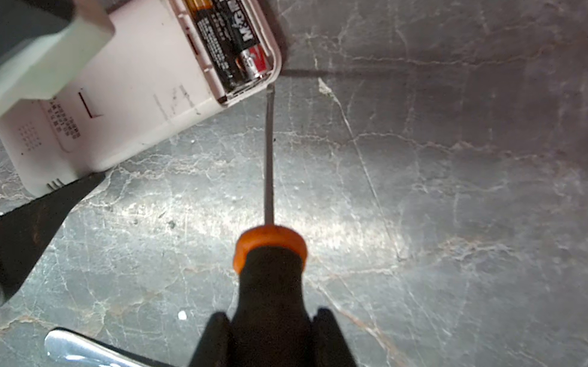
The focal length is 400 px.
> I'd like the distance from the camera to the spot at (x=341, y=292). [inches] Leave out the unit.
7.7
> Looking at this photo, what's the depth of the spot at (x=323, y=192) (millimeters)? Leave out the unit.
182
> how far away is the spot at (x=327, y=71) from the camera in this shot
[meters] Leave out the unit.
0.166
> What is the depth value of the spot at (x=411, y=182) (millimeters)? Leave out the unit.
177
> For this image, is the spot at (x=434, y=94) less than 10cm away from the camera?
No
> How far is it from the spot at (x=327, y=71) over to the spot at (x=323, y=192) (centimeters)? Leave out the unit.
5.0
